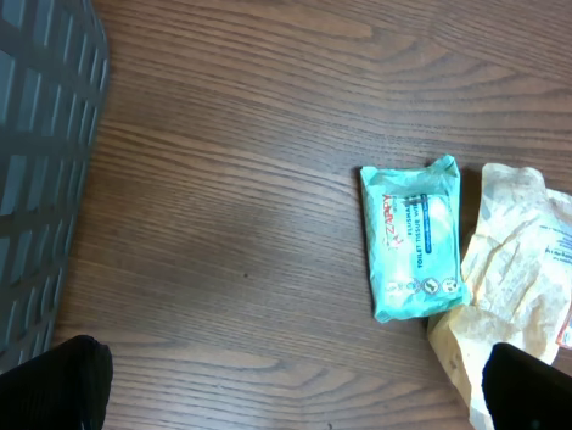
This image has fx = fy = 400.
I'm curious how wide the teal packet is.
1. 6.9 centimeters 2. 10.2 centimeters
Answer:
1
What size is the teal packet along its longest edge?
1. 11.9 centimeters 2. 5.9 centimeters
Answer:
1
